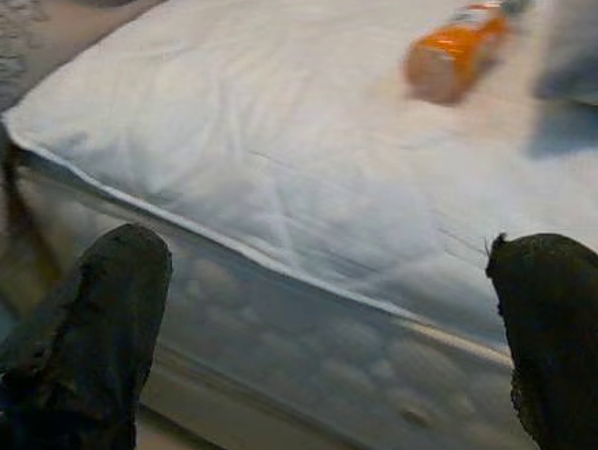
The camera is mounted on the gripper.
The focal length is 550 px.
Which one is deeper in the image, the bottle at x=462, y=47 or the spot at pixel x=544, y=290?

the bottle at x=462, y=47

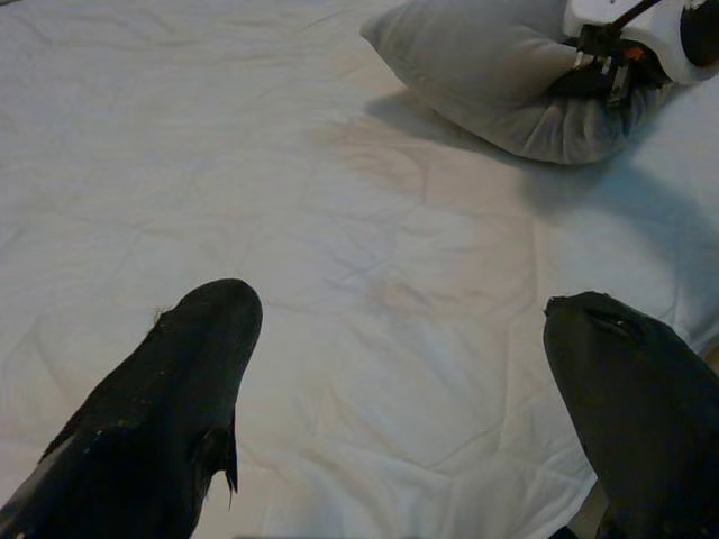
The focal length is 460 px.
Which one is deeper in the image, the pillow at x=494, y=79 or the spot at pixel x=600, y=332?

the pillow at x=494, y=79

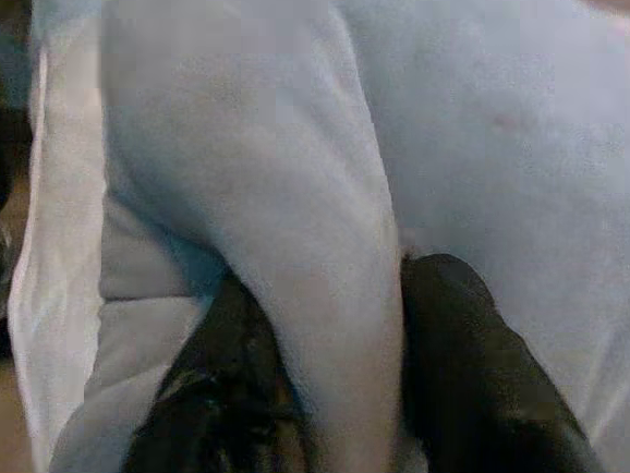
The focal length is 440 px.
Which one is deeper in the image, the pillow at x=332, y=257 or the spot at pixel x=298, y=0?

the spot at pixel x=298, y=0

